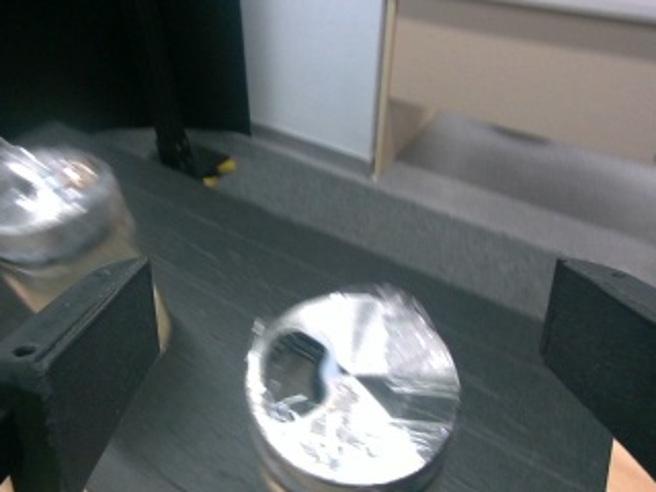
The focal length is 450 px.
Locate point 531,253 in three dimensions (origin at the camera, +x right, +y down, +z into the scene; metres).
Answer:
(0.680, 0.024, 1.516)

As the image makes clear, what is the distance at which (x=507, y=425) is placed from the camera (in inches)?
15.34

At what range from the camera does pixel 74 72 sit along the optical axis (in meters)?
1.44

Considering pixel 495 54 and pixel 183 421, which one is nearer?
pixel 183 421

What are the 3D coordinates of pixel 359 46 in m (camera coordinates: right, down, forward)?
(0.106, -0.675, 1.510)

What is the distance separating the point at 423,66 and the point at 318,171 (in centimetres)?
58.6

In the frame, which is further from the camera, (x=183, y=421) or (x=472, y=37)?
(x=472, y=37)

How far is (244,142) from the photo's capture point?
2004 mm

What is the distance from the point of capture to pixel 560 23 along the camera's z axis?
1185 millimetres

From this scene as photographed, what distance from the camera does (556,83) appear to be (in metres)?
1.28

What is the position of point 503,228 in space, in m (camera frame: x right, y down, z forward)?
(0.619, -0.062, 1.604)

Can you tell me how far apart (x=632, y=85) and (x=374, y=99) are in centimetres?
75.9

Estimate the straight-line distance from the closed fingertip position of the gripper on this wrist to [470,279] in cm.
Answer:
139.8

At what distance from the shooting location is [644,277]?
56.78 inches

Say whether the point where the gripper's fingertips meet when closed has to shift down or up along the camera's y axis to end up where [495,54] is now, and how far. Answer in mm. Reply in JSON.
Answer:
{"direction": "up", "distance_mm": 571}

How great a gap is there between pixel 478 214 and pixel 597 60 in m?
0.61

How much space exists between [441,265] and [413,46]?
2.344 ft

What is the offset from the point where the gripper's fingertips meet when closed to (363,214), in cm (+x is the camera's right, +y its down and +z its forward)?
(12.7, -12.6, 154.4)

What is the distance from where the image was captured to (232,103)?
6.097ft

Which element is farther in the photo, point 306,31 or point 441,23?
point 306,31

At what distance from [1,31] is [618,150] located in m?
1.79

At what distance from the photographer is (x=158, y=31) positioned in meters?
1.48

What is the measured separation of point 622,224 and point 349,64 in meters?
1.12

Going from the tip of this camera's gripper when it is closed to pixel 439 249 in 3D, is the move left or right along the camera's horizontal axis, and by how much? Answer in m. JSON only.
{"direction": "right", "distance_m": 0.374}

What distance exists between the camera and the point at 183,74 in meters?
1.71

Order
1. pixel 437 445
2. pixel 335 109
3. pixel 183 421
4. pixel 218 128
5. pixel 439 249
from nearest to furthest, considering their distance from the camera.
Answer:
1. pixel 437 445
2. pixel 183 421
3. pixel 439 249
4. pixel 335 109
5. pixel 218 128

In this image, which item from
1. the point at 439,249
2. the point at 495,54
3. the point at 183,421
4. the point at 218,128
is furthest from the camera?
the point at 218,128
